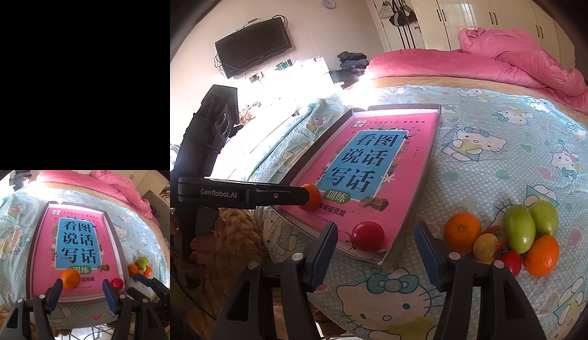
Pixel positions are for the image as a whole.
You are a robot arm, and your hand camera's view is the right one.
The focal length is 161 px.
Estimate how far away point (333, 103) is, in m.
0.511
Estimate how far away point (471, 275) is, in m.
0.056
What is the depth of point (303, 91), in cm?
117.5
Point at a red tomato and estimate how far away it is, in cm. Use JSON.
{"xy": [368, 236], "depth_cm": 14.5}
